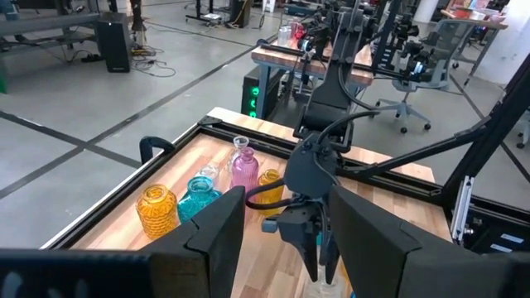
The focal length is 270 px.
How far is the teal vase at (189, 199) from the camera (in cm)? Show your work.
True size ≈ 7.9 cm
Endpoints: (177, 209), (212, 182)
Apparent size = √((212 - 177)² + (209 - 182)²) = 44 px
Distance from the camera = focal length · true size / apparent size = 270 · 7.9 / 44 = 48.5 cm
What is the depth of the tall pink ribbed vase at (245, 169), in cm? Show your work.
True size ≈ 5.8 cm
Endpoints: (232, 168), (257, 170)
Apparent size = √((257 - 232)² + (170 - 168)²) = 25 px
Distance from the camera = focal length · true size / apparent size = 270 · 5.8 / 25 = 62.6 cm
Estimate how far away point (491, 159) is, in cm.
286.9
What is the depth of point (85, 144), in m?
2.11
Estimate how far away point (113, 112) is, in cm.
255.8
